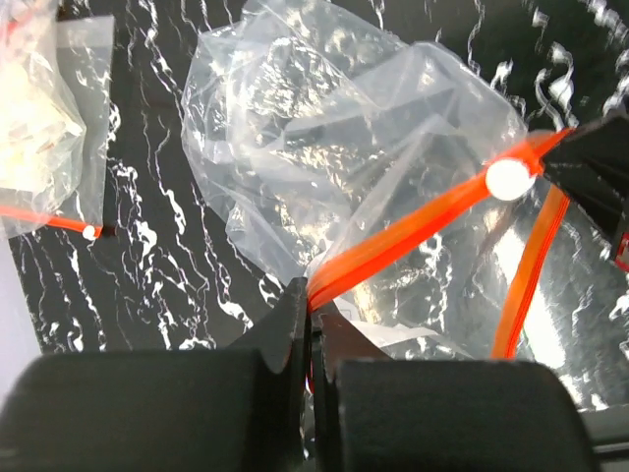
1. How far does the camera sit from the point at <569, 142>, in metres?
0.193 metres
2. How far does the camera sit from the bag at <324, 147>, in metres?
0.373 metres
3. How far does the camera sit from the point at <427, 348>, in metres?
0.353 metres
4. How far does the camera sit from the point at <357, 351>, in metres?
0.082 metres
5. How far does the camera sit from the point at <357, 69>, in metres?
0.360 metres
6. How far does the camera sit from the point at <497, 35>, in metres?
0.318 metres
